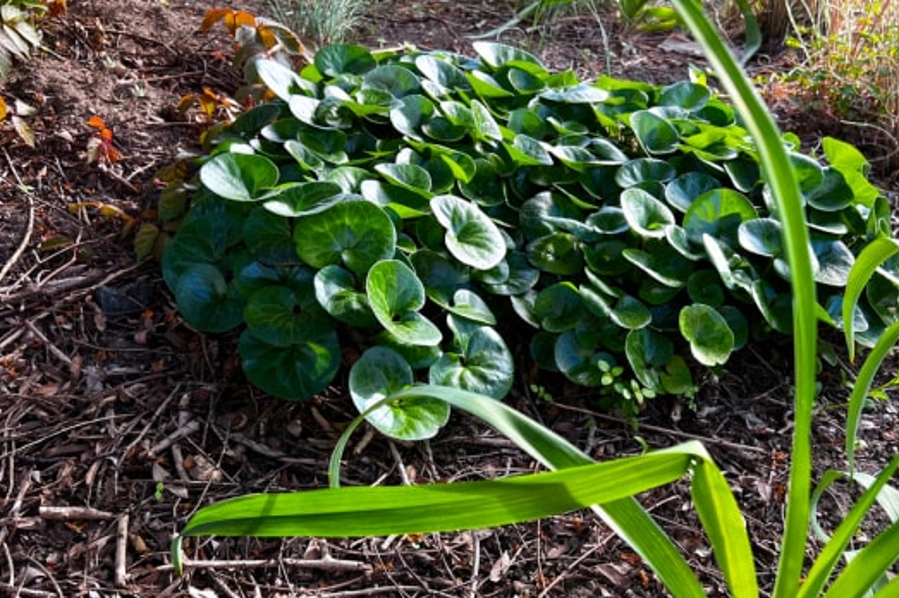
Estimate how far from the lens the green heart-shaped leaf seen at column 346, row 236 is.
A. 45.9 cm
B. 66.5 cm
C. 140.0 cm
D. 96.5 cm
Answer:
D. 96.5 cm
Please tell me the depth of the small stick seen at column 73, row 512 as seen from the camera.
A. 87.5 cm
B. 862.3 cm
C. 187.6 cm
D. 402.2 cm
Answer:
A. 87.5 cm
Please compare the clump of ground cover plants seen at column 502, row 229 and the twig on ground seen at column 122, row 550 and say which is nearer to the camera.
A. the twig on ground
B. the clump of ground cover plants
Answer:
A. the twig on ground
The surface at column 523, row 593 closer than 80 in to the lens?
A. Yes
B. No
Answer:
A. Yes
